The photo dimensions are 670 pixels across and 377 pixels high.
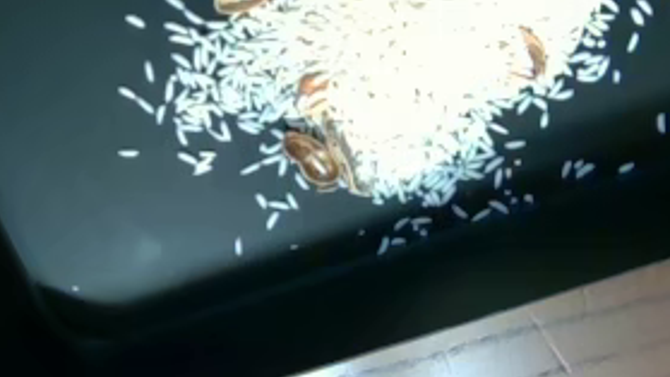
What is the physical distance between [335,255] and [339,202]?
0.061 ft

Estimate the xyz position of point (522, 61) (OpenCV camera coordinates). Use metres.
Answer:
(0.056, -0.038, 0.235)

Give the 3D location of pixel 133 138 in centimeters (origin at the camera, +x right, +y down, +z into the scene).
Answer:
(-6.3, -1.6, 24.0)

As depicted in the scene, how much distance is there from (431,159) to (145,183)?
0.296 ft

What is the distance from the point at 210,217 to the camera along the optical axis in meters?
0.250

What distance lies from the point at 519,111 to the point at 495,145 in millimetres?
13

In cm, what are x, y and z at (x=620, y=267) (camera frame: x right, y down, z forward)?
(8.1, 2.2, 22.2)

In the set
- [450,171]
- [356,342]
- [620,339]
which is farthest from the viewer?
[620,339]

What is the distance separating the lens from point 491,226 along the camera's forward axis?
25.2 cm

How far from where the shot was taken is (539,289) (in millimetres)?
224

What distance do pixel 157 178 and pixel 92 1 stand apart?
5.7cm

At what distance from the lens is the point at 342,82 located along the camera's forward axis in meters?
0.235

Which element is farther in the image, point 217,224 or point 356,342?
point 217,224

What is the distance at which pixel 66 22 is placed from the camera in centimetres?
22.8

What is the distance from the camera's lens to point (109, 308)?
0.259 meters

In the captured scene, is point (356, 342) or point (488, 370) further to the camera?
point (488, 370)

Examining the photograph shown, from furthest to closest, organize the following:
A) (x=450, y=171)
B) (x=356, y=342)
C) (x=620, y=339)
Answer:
1. (x=620, y=339)
2. (x=450, y=171)
3. (x=356, y=342)

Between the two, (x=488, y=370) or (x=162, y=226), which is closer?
(x=162, y=226)

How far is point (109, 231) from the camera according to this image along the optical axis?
25.0 centimetres

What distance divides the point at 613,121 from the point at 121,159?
15.4 centimetres

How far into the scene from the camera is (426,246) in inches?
10.01

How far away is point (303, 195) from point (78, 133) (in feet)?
0.239

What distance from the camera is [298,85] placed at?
235 millimetres
